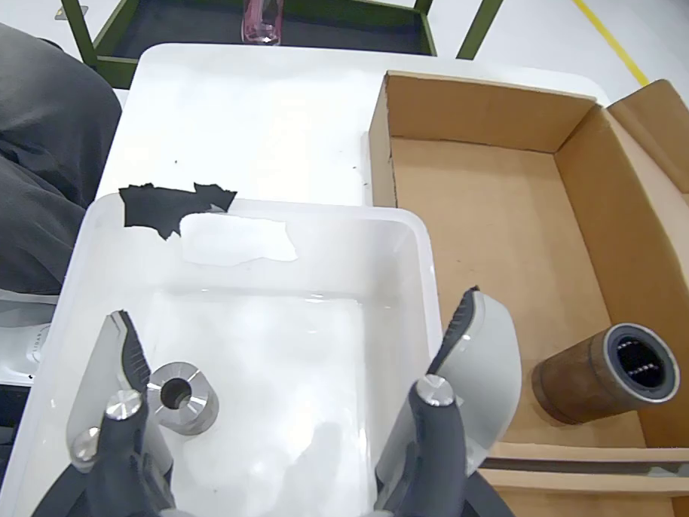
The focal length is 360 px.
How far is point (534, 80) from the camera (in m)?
0.445
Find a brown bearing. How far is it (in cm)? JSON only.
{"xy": [605, 372], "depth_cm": 20.7}
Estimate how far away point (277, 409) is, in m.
0.259
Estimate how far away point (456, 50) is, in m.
1.601
